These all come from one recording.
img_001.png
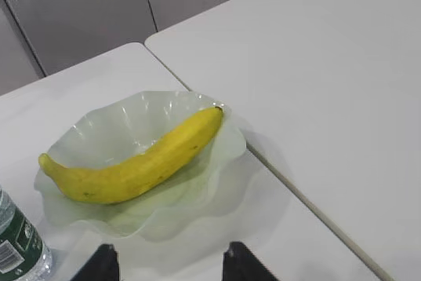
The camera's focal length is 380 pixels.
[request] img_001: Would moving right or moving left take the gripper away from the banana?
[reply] right
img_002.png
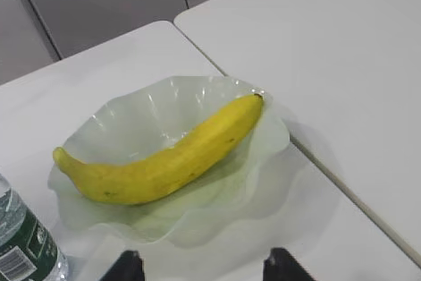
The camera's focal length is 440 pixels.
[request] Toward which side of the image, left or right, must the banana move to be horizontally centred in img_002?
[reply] right
